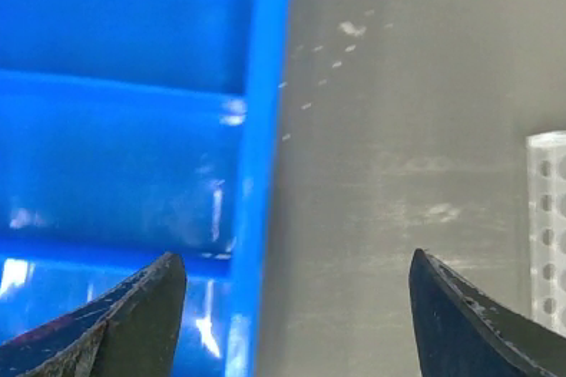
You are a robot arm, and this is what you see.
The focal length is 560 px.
Report the distance the blue divided bin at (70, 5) lies ahead of the fingertips along the gripper's heading.
(a) 14 cm (b) 20 cm
-> (b) 20 cm
How big is the sideways gap from the hand to the blue divided bin, and which way?
(a) right: 13 cm (b) left: 13 cm
-> (b) left: 13 cm
